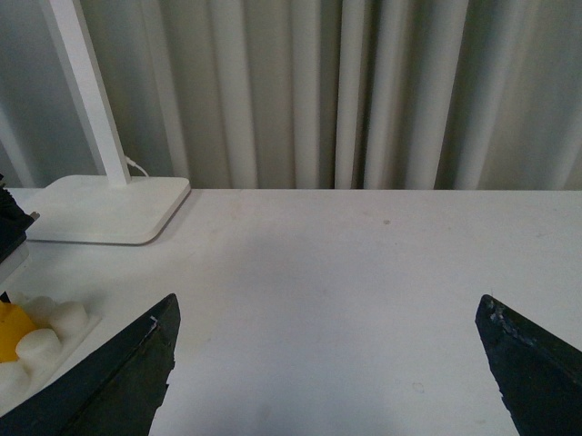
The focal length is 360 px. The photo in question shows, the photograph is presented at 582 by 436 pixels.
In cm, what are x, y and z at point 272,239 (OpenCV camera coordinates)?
(-2.3, 2.1, 44.3)

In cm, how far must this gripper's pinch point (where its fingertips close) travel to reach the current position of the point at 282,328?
23.3

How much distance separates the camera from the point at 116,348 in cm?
7.5

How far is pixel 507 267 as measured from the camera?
0.387m

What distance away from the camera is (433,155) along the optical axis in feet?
1.738

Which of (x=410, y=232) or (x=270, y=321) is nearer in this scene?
(x=270, y=321)

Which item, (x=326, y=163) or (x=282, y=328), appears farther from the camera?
(x=326, y=163)

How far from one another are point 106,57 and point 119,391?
1.888ft

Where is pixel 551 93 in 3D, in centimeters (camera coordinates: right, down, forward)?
(36.4, -18.1, 50.1)

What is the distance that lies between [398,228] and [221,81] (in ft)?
1.051

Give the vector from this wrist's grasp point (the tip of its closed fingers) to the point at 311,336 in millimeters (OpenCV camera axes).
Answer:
(10, 76, 213)

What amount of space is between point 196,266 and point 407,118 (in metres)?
0.365

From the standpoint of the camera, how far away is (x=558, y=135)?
1.713 ft

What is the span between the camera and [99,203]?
0.500 m

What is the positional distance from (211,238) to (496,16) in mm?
444

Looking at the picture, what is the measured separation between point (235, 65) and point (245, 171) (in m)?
0.160

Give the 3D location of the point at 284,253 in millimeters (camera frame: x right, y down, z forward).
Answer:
(-8, 36, 418)

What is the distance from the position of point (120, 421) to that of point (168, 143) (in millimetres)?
538

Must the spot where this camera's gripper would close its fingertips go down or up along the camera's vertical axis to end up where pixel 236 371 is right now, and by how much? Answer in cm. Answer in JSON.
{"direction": "down", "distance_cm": 9.5}

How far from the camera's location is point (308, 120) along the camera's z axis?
52.8cm

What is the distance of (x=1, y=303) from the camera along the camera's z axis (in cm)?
26.2

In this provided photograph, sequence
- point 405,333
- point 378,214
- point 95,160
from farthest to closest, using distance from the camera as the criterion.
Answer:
point 95,160 → point 378,214 → point 405,333

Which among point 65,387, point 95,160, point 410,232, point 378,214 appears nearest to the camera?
point 65,387

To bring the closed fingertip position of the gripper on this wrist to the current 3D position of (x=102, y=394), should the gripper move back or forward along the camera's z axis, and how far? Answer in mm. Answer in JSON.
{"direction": "back", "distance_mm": 35}

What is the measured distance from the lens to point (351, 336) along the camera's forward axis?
311 mm

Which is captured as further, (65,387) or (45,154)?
(45,154)

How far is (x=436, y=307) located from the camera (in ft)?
1.112
